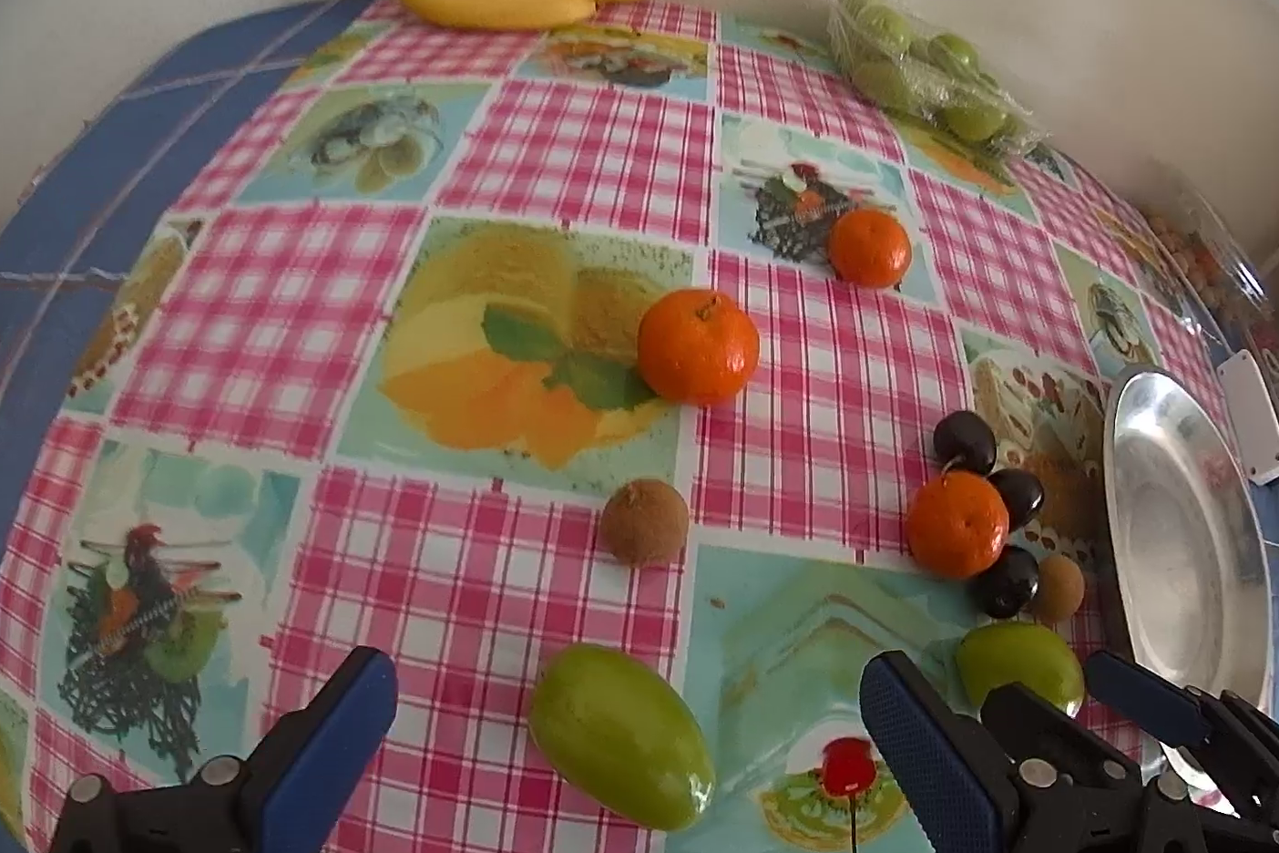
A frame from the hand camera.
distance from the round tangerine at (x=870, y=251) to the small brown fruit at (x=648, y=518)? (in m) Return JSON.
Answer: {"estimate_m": 0.151}
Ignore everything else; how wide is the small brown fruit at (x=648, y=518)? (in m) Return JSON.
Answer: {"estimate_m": 0.025}
